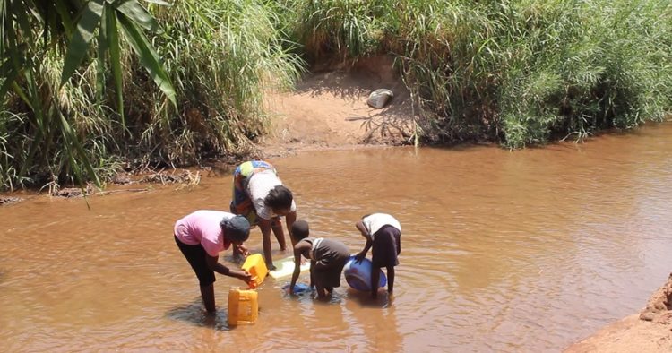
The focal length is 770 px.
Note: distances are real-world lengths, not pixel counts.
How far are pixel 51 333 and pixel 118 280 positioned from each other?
1049mm

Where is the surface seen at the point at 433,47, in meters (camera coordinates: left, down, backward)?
(-1.48, -1.96, -11.70)

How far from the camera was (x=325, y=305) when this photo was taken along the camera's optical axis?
5695 millimetres

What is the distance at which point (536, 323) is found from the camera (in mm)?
5223

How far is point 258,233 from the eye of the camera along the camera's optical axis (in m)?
7.43

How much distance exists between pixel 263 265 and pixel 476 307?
1.58 metres

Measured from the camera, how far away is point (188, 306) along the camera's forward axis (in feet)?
18.6

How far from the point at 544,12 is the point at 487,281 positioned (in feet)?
23.5

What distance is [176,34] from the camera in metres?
9.80

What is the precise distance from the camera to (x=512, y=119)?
11.3 m

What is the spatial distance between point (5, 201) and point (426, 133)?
5917 mm

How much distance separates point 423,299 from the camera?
571 cm

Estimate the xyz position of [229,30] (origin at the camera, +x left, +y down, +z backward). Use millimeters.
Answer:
(1339, -1847, -9695)

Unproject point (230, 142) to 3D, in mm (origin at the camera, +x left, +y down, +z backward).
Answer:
(1410, -462, -10297)

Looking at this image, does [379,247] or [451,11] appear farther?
[451,11]

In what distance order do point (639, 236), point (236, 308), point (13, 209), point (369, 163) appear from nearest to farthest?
point (236, 308) → point (639, 236) → point (13, 209) → point (369, 163)

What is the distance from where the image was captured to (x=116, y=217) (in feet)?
26.3

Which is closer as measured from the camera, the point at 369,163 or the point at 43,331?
the point at 43,331

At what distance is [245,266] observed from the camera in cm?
555

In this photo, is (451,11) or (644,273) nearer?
(644,273)

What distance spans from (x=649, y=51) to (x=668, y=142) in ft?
6.79

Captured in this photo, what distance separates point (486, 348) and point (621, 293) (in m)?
1.47

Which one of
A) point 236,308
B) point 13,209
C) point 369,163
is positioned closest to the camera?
point 236,308
